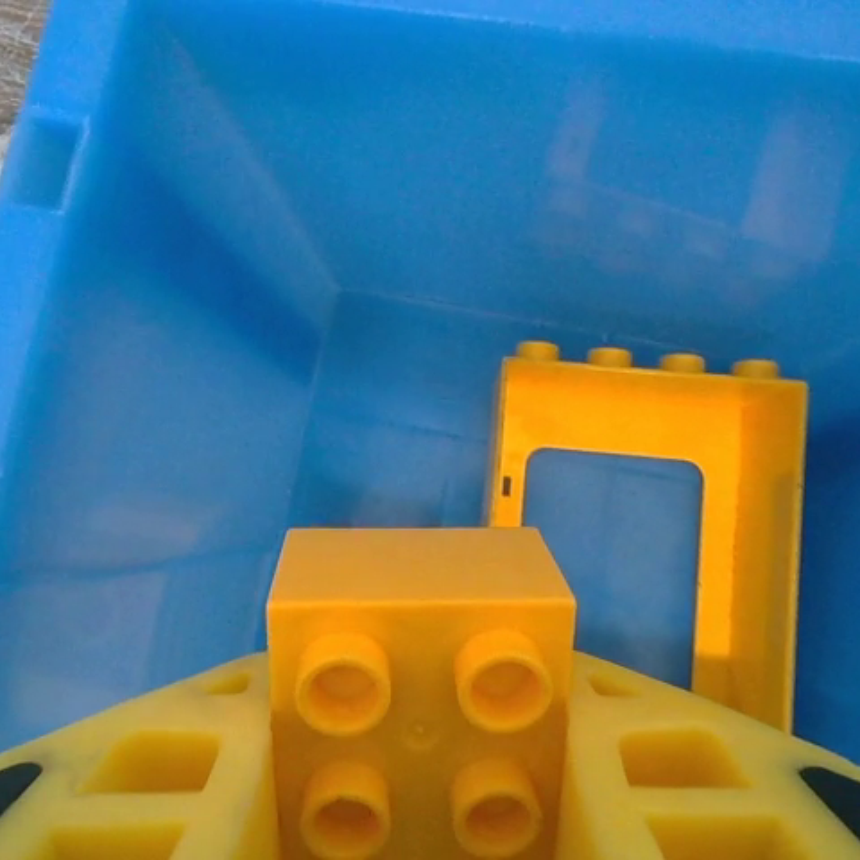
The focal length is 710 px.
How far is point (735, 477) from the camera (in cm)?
16.7
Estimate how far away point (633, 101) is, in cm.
9.1
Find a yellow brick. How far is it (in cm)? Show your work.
Location: (423, 640)
Edges: (272, 695), (567, 692)
Apparent size = √((567 - 272)² + (695 - 692)²) = 295 px
Real size ≈ 2.9 cm
Depth = focal length × real size / apparent size = 710 × 2.9 / 295 = 7.0 cm
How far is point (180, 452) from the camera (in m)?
0.12
